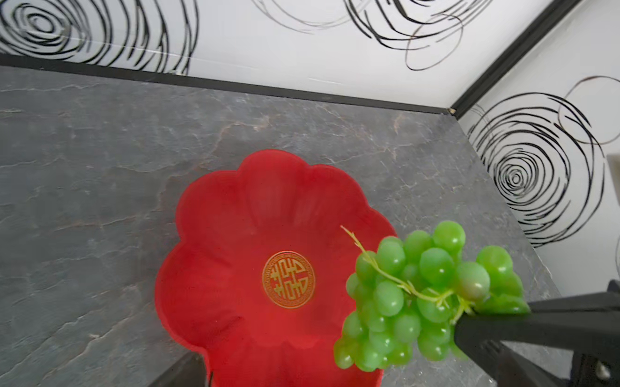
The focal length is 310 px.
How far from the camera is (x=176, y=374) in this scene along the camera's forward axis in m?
0.089

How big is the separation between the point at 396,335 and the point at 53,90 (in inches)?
15.76

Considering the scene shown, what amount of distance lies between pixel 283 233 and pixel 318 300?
8.2 cm

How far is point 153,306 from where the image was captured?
0.298 m

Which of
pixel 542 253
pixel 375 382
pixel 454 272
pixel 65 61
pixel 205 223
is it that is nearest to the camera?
pixel 454 272

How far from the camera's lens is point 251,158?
353mm

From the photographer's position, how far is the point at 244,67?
49.0cm

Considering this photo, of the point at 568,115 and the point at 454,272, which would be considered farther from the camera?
the point at 568,115

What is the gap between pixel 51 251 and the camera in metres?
0.291

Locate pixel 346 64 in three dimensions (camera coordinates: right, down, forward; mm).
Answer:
(67, -213, 544)

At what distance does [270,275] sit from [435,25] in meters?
0.485

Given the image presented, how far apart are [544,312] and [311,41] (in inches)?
17.95

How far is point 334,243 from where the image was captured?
1.297ft

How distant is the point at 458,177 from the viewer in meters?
0.598

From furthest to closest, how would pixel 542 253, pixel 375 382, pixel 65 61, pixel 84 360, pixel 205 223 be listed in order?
pixel 542 253
pixel 65 61
pixel 205 223
pixel 375 382
pixel 84 360

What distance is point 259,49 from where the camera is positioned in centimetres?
47.3

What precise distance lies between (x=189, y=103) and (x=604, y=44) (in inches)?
28.20

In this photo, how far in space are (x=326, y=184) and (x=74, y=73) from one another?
0.297 meters

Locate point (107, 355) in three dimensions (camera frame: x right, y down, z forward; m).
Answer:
(-0.153, 0.117, 0.271)

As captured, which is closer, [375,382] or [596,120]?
[375,382]

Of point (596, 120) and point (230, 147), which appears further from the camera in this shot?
point (596, 120)

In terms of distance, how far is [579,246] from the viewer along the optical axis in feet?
1.859

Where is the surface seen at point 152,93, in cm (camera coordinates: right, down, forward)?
(-18.5, -11.3, 40.6)
